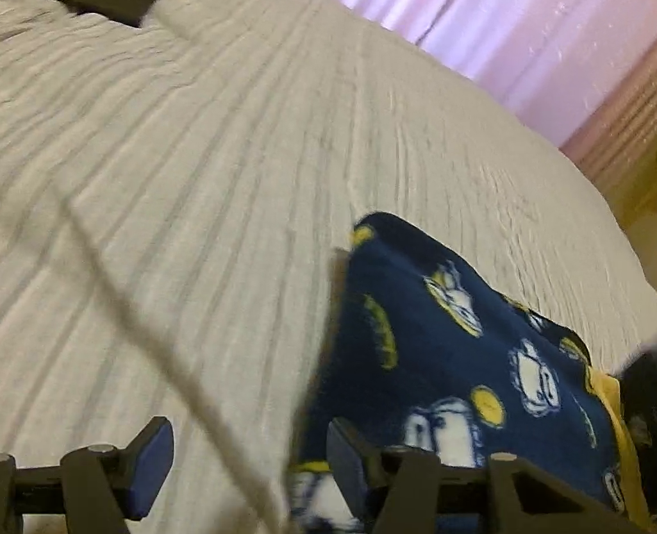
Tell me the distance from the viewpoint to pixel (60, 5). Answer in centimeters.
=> 41.8 centimeters.
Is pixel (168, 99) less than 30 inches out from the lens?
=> Yes
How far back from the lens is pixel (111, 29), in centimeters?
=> Its depth is about 43.3 centimeters.
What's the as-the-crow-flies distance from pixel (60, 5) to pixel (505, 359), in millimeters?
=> I get 548 millimeters.
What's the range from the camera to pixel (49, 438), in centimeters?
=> Roughly 15.3 centimeters from the viewpoint.
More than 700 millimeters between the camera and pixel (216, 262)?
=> No
